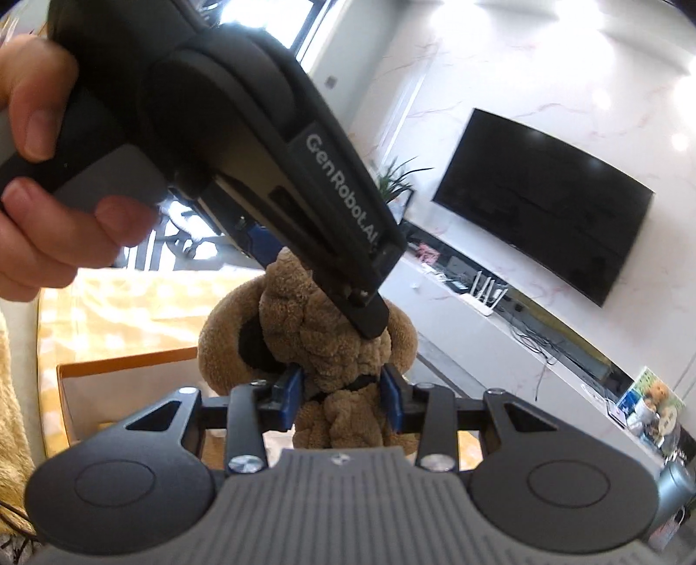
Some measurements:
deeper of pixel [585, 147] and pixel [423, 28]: Pixel [423, 28].
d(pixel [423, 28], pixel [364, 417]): 2.81 m.
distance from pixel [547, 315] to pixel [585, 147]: 0.98 m.
